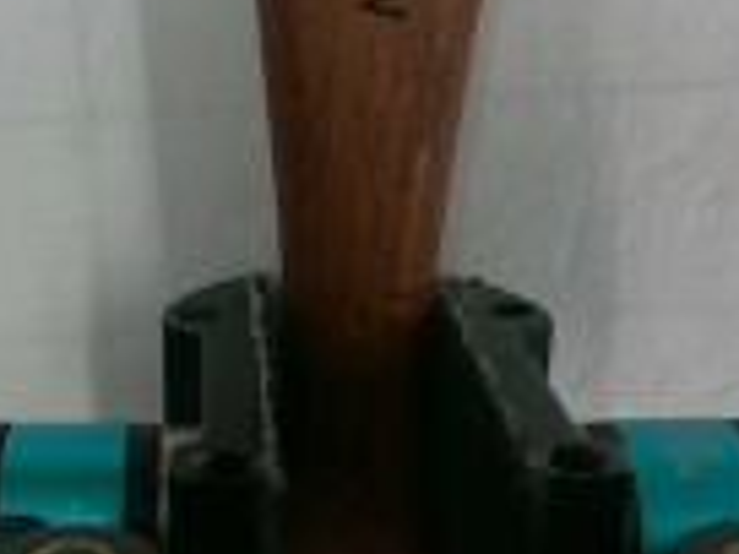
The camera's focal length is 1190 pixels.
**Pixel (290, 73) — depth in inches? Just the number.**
3.2

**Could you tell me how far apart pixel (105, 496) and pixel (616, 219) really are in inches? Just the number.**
2.1

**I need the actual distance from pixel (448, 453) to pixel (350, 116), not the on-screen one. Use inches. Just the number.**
1.0

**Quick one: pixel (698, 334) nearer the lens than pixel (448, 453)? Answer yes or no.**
No

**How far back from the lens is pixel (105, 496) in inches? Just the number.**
2.9

